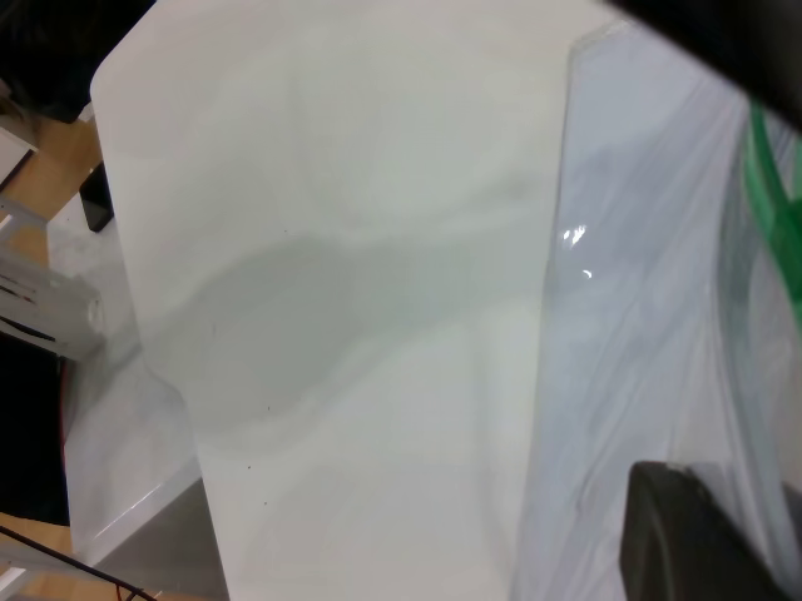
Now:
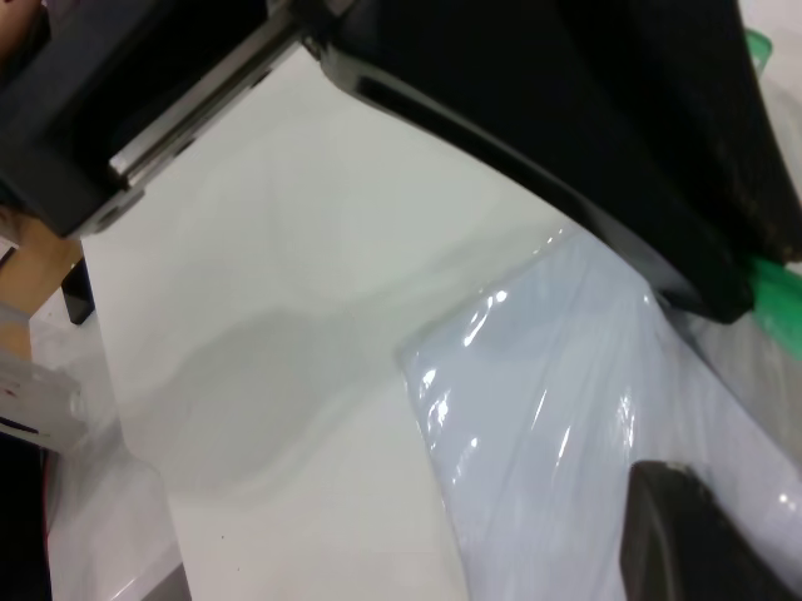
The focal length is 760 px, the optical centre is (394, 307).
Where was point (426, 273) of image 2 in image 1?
[485, 191]
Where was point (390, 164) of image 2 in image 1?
[445, 65]
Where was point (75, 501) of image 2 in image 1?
[93, 411]
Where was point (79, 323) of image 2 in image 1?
[98, 230]
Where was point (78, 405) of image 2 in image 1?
[96, 314]
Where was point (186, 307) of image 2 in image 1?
[211, 218]
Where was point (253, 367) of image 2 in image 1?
[284, 288]
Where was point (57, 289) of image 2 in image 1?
[75, 195]
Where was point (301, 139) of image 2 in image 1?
[342, 34]
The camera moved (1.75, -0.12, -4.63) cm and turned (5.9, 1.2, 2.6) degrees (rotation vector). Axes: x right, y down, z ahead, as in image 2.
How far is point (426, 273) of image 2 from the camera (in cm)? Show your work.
In image 1: (485, 191)
Lens distortion: small
With the camera's turn undone = (485, 191) rotated by (-5.9, -1.2, -2.6) degrees = (464, 267)
Shift in x = 464 - 426 = 38 px
Pixels from centre = 464 - 394 = 70 px
Depth = (focal length · move right - pixels from centre · move ahead) / shift = (760 · 1.75 - 70 · (-4.63)) / 38 = (1330 - (-324.1)) / 38 = 1654.1 / 38 = 43.5 cm
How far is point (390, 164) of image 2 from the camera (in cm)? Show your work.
In image 1: (445, 65)
Lens distortion: small
With the camera's turn undone = (445, 65) rotated by (-5.9, -1.2, -2.6) degrees = (419, 147)
Shift in x = 419 - 390 = 29 px
Pixels from centre = 419 - 394 = 25 px
Depth = (focal length · move right - pixels from centre · move ahead) / shift = (760 · 1.75 - 25 · (-4.63)) / 29 = (1330 - (-115.75)) / 29 = 1445.75 / 29 = 49.9 cm
